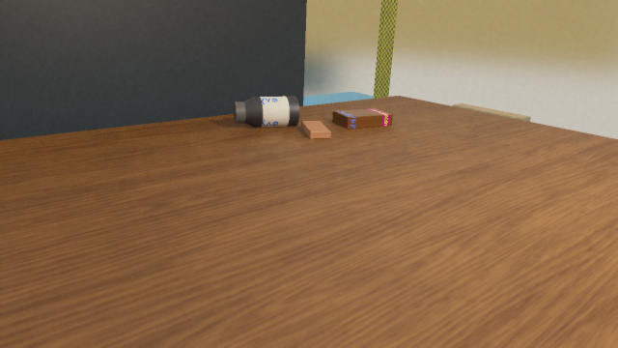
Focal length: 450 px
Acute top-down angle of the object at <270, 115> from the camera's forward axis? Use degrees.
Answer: Approximately 72 degrees
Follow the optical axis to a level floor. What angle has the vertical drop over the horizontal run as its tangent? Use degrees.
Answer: Approximately 19 degrees
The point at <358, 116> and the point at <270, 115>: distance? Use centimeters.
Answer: Approximately 13.1cm
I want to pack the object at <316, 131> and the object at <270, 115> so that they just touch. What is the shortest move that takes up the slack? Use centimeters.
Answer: Approximately 0.5cm
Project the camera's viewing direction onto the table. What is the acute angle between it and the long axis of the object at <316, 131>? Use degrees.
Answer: Approximately 12 degrees
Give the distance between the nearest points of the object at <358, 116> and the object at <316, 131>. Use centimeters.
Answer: Approximately 3.4cm
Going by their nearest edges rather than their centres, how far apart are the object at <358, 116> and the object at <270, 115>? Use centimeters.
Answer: Approximately 6.5cm
